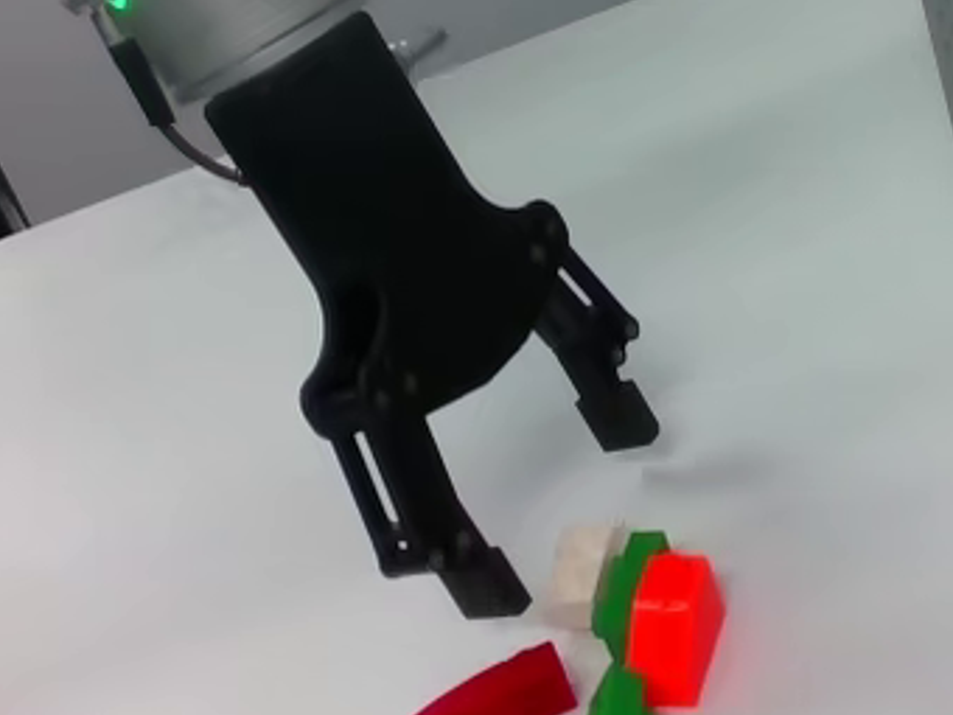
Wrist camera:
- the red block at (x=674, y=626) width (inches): 0.8
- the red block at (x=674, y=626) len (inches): 1.4
